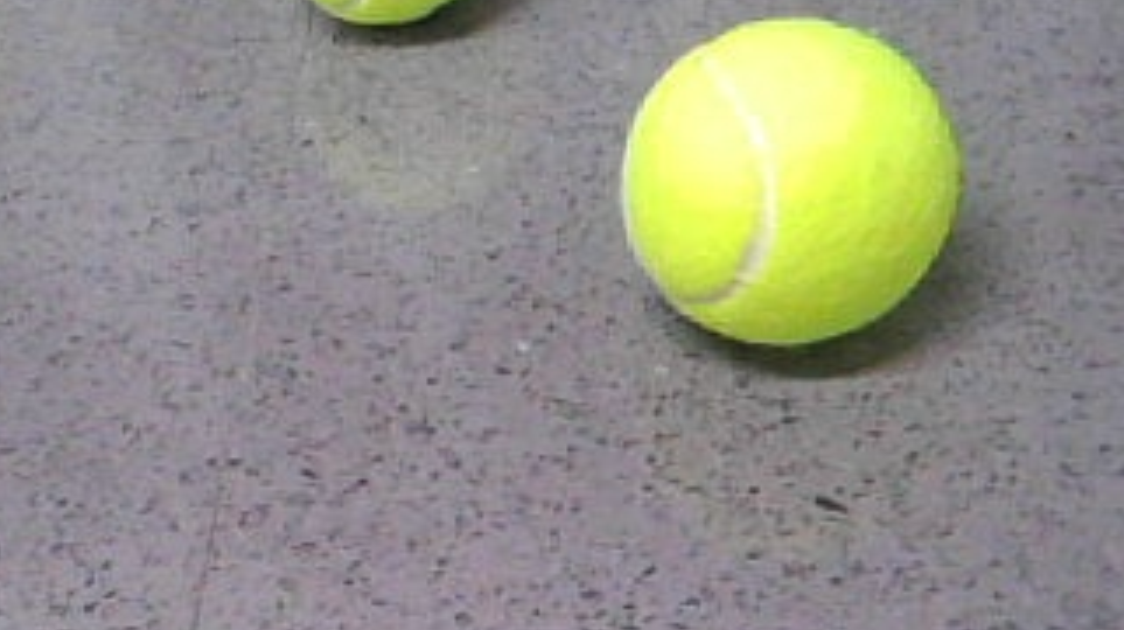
| the ball @ [793, 152] width (real) | 6.6 centimeters |
